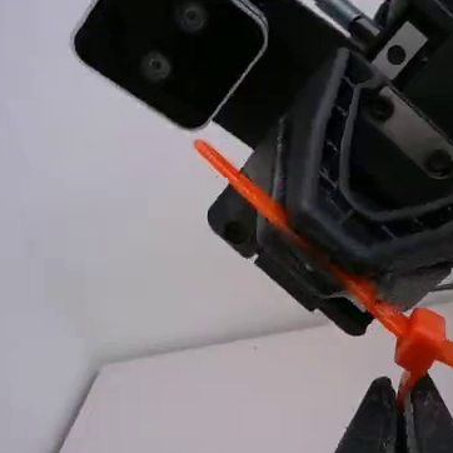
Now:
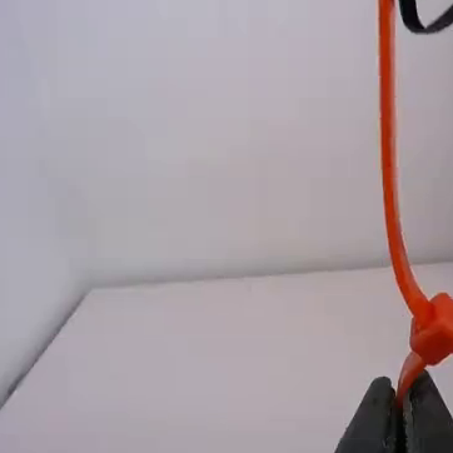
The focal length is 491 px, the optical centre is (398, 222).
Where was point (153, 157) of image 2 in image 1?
[154, 235]
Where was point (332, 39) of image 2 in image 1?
hidden
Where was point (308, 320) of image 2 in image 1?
[313, 379]
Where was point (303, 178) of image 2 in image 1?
hidden
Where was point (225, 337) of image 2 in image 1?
[238, 403]
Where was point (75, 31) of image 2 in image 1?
[74, 130]
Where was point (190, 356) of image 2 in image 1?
[207, 426]
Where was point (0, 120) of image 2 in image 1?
[12, 224]
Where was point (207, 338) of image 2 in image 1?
[220, 406]
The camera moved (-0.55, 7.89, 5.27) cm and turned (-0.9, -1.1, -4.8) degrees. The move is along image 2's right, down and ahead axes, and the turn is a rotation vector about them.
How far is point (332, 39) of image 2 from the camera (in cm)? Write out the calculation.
Same point in image 1: hidden, so can't triangulate
Depth ≈ 74.9 cm
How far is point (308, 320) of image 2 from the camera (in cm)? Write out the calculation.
Same point in image 1: (313, 379)
Lens distortion: small
Corrected for the turn = (313, 379) rotated by (0.9, 1.1, 4.8) degrees = (311, 363)
Disparity in y = 363 - 320 = 43 px
Pixels from centre = 363 - 222 = 141 px
Depth = (focal length * move down - pixels from centre * move ahead) / disparity = (491 * 7.89 - 141 * 5.27) / 43 = (3873.99 - 743.07) / 43 = 3130.92 / 43 = 72.8 cm
